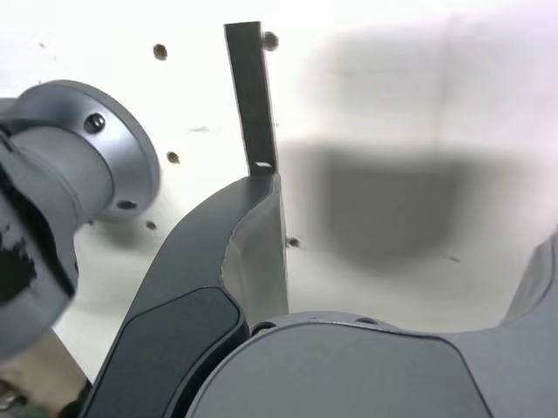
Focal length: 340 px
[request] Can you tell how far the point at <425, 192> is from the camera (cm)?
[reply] 20.5
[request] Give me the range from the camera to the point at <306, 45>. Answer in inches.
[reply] 6.8
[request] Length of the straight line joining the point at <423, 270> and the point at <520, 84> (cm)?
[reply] 12.9
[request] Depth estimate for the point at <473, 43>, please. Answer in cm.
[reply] 15.7
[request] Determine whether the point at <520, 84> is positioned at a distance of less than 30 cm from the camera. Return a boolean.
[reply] true
